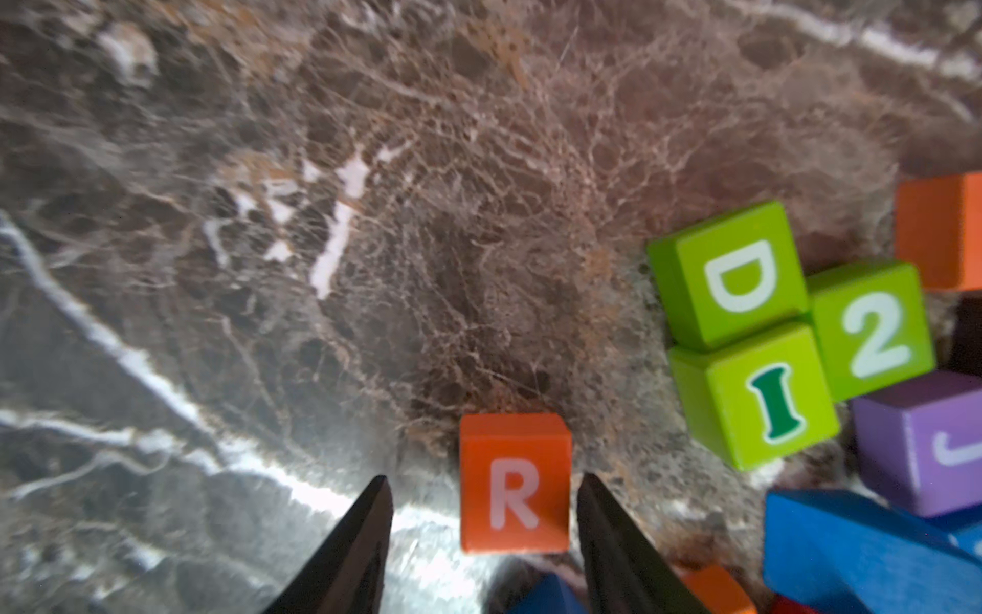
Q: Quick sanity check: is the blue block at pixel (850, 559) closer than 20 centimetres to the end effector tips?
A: yes
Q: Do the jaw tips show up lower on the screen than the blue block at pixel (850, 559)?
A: No.
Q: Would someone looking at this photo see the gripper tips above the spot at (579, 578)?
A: Yes.
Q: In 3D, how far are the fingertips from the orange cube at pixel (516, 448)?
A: Estimated at 2 centimetres.
